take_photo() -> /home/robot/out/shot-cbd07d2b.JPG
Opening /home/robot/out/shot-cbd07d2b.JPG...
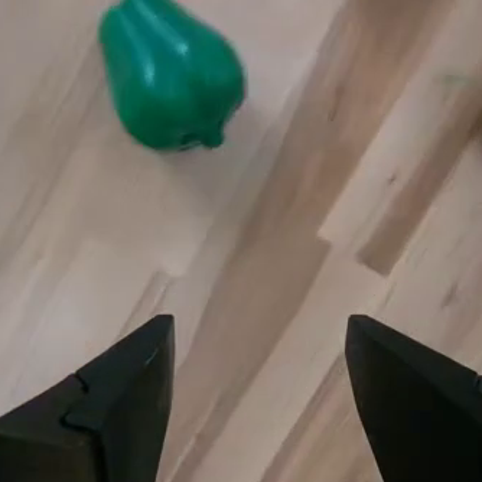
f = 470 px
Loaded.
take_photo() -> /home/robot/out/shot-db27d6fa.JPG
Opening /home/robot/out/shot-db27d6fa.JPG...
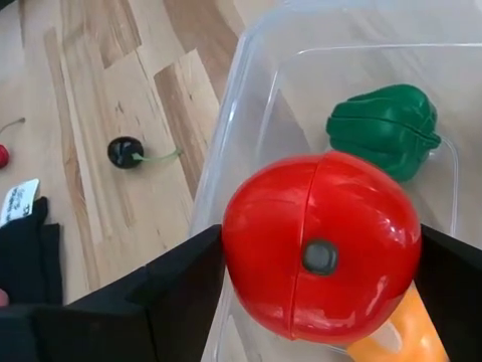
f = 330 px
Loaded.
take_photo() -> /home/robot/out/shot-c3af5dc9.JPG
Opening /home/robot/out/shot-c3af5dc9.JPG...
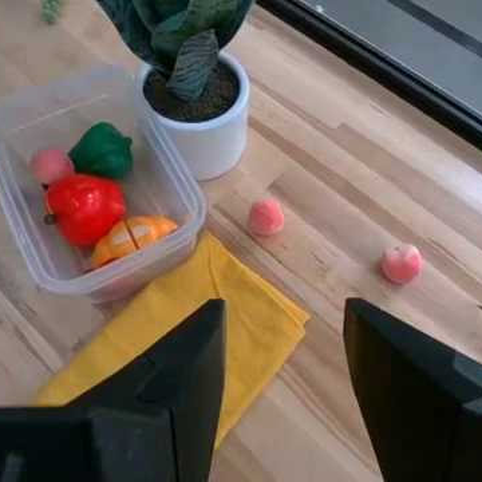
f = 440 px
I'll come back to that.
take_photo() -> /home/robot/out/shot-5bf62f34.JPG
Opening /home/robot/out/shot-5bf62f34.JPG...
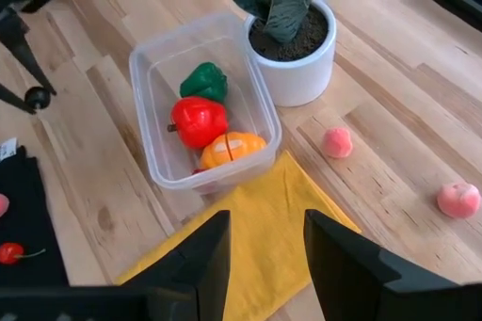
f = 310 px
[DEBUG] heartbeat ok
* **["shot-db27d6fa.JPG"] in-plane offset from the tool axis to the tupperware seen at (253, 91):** left 3.7 cm, up 3.5 cm
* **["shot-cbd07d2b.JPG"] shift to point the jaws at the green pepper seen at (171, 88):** left 2.8 cm, up 5.5 cm
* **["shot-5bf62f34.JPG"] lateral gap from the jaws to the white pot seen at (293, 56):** right 3.9 cm
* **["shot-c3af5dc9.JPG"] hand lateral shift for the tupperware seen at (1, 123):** left 20.3 cm
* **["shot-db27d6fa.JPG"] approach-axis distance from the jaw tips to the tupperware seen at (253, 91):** 14.5 cm
